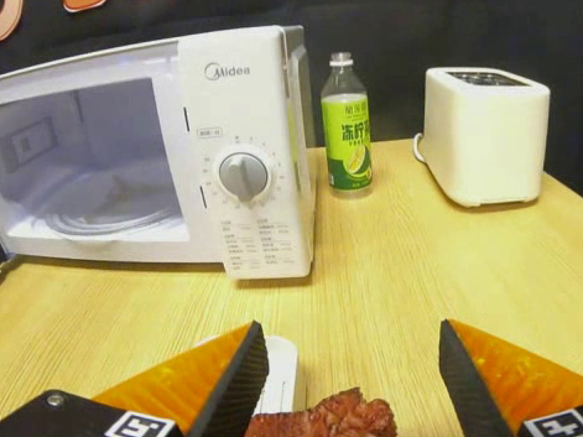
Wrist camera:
Locate the tabletop with one point.
=> (423, 281)
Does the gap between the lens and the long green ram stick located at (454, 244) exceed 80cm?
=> No long green ram stick in this image
